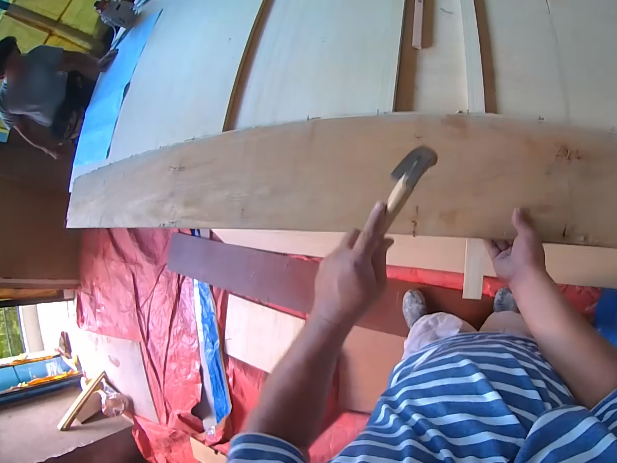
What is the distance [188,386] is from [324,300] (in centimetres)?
197.1

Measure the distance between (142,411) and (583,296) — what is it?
10.777 feet

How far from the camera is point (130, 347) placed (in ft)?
7.11

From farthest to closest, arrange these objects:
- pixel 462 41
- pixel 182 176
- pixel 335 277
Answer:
pixel 182 176
pixel 462 41
pixel 335 277

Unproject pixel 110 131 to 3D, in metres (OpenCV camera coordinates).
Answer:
(-0.846, -0.414, 1.074)

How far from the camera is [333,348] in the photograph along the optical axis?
382mm

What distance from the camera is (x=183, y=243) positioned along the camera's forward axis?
189.3 centimetres

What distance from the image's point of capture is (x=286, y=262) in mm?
1567

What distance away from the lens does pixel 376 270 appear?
1.280ft

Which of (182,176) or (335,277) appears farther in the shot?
(182,176)

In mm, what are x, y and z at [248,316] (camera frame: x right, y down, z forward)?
(-337, 451, 1653)

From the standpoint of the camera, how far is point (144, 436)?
214.3 centimetres

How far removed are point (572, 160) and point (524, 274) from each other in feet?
0.84

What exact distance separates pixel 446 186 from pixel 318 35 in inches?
20.36

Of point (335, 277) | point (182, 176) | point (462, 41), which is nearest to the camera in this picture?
point (335, 277)

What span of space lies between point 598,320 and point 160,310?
2551 mm

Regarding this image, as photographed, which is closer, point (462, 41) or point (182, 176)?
point (462, 41)

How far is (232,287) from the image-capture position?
1.73m

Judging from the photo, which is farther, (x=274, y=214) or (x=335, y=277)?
(x=274, y=214)

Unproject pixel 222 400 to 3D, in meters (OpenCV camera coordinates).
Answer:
(-0.588, 1.017, 1.711)

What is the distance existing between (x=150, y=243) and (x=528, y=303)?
2217 mm

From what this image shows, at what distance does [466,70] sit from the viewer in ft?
1.75

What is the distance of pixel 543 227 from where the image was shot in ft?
1.35
